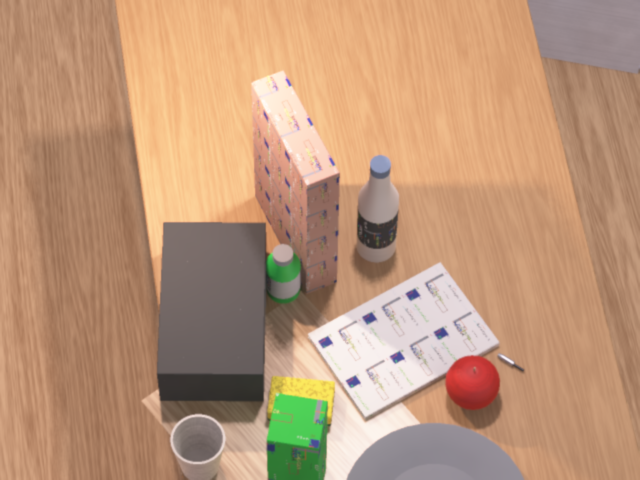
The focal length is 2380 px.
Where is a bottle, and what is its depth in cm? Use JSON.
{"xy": [377, 213], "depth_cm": 345.8}
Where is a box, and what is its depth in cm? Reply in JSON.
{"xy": [212, 312], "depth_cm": 343.5}
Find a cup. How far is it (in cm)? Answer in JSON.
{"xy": [198, 446], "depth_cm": 341.2}
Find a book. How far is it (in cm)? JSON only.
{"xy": [402, 340], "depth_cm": 350.1}
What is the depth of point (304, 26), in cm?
379.7
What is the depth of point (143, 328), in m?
4.207
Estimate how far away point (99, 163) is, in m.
4.380
